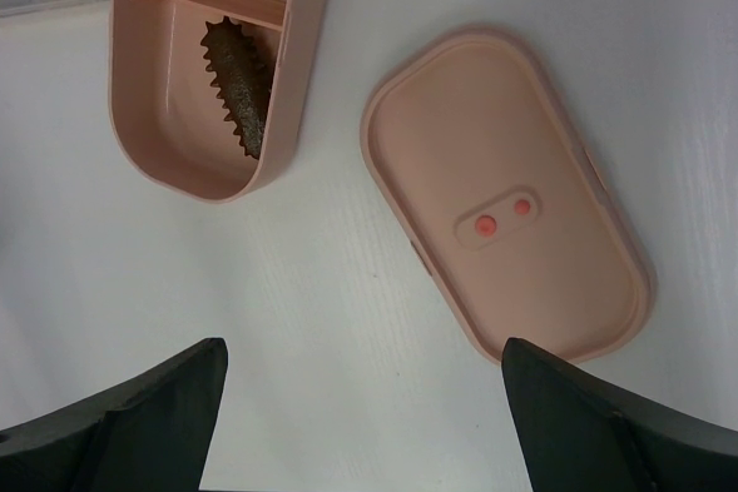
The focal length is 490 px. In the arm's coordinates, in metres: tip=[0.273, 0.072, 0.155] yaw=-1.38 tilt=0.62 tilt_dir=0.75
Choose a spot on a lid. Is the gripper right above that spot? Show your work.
Lid: at (476, 158)
Spot straight below the gripper: (455, 235)
Gap right in the image ~ 0.009 m
Gap up in the image ~ 0.043 m
Image right, in the arm's axes = (cos(yaw), sin(yaw)) = (cos(-1.38), sin(-1.38)) = (0.190, -0.982)
Image up, in the arm's axes = (-sin(yaw), cos(yaw)) = (0.982, 0.190)
Move = gap right * image right + gap up * image up = 0.009 * (0.190, -0.982) + 0.043 * (0.982, 0.190) = (0.044, -0.001) m
Goal = tip + move = (0.273, 0.072) + (0.044, -0.001) = (0.317, 0.071) m
Distance to move = sqrt(0.044**2 + (-0.001)**2) = 0.044 m
Lined up (within 0.02 m)? 0.044 >= 0.02, so no
